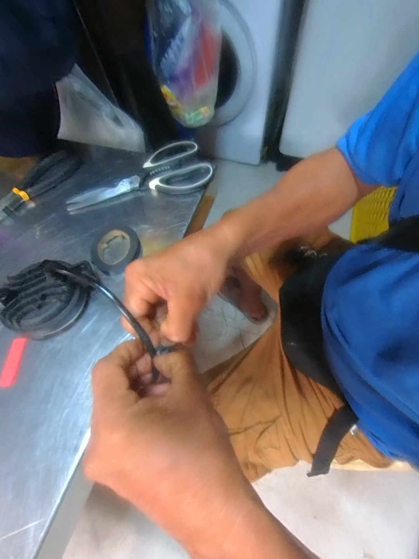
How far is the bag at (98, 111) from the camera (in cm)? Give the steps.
Edge pixels: (65, 76), (143, 152)
Physical size ≈ 20.0 cm
Size in the image = √((143 - 65)² + (152 - 76)²) = 109 px
Focal length ≈ 250 px
Depth = focal length · physical size / size in the image = 250 · 20.0 / 109 = 45.9 cm
